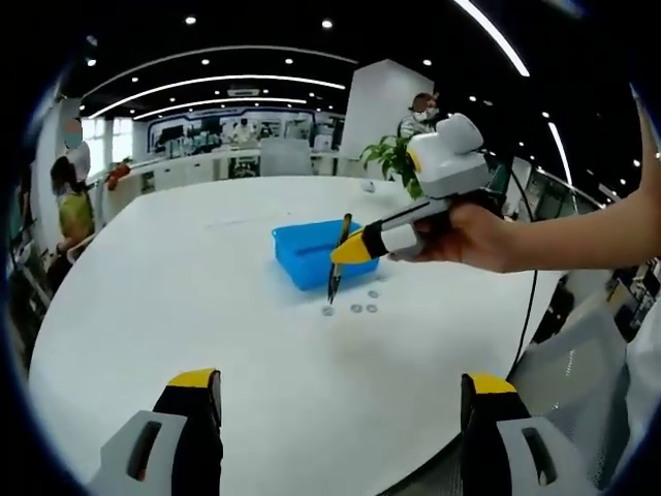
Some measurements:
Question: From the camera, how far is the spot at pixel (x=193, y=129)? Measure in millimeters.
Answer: 3418 mm, roughly.

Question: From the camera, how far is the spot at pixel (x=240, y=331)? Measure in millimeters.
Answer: It's 236 mm away.

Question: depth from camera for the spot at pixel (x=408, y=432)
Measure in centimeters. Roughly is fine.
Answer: The camera is 16 cm from the spot at pixel (x=408, y=432).

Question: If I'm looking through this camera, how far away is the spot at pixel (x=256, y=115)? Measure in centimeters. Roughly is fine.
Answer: It's about 405 cm away.

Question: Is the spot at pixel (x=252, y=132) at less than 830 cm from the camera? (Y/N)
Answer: Y

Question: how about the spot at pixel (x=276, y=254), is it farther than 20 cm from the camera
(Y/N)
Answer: Y

